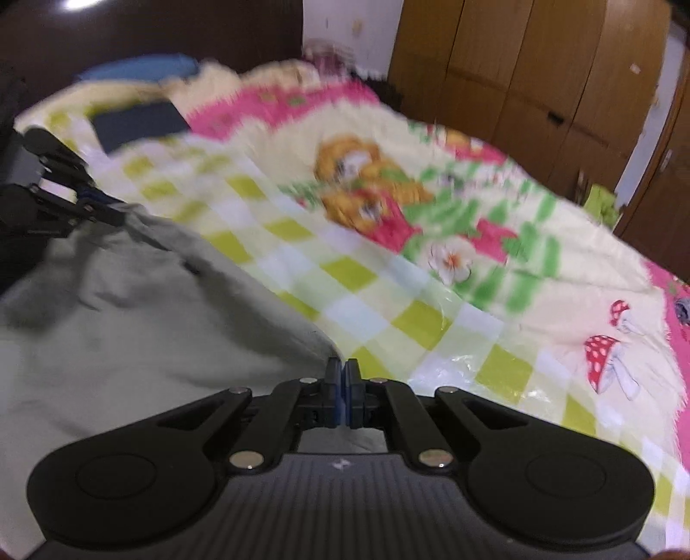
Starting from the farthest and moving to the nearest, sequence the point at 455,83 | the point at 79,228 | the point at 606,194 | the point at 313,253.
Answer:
the point at 455,83
the point at 606,194
the point at 313,253
the point at 79,228

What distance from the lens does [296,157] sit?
0.63 m

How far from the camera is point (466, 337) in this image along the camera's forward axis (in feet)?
1.12

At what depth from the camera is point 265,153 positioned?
0.59m

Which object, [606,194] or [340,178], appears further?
[606,194]

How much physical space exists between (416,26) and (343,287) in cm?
218.2

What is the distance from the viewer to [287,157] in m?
0.62

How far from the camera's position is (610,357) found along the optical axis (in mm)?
323

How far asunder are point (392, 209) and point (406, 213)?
0.02 metres

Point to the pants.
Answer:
[130,310]

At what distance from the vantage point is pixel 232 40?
87.1 centimetres

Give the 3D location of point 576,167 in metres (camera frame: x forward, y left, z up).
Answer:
(1.417, -1.397, 0.720)

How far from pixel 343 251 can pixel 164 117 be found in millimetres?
621

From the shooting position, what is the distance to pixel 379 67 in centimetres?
180.4

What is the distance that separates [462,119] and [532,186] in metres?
1.40

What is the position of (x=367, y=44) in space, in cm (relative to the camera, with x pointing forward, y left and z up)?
(158.0, -16.8, 154.3)

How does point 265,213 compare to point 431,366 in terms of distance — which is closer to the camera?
point 431,366

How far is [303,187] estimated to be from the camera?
21.30 inches

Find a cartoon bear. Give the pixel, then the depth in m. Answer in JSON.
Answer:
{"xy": [362, 172], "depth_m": 0.554}
